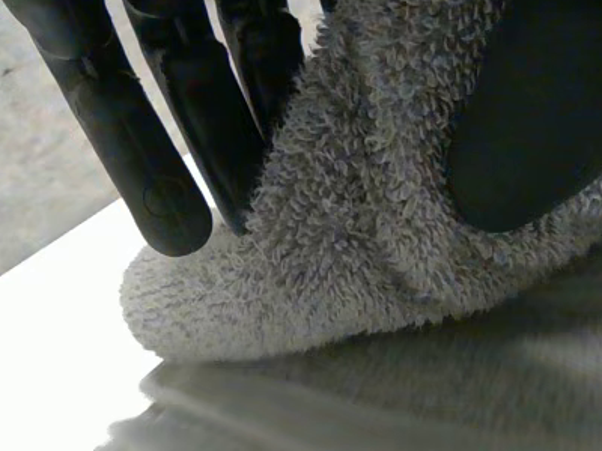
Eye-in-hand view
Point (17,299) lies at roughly 489 millimeters from the camera.
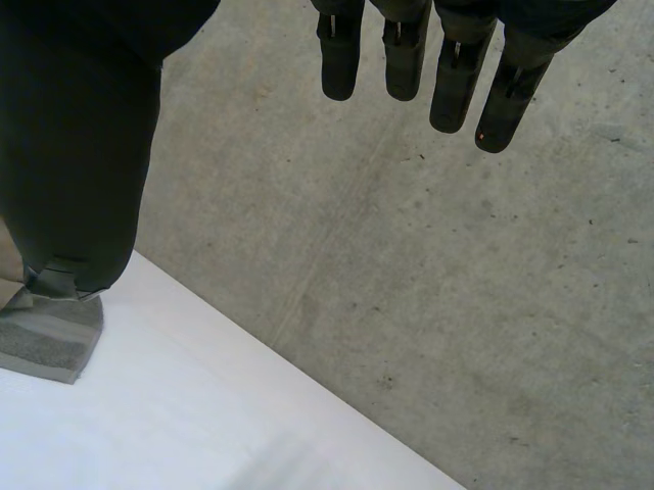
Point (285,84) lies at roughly 749 millimeters from the camera.
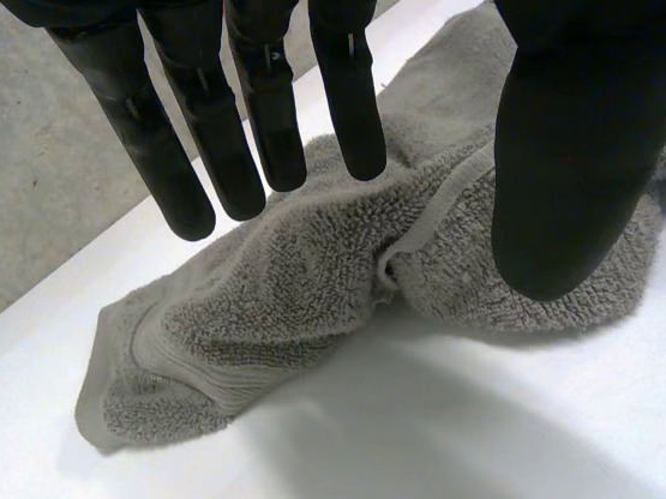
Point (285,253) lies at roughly 198 millimeters from the camera.
